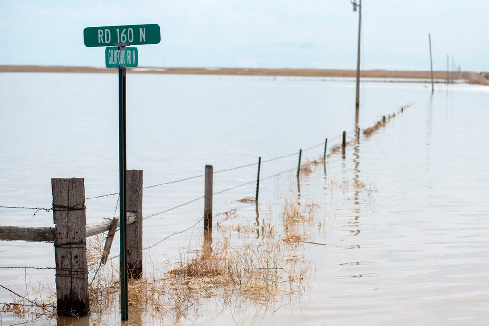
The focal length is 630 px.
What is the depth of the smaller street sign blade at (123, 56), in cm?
592.2
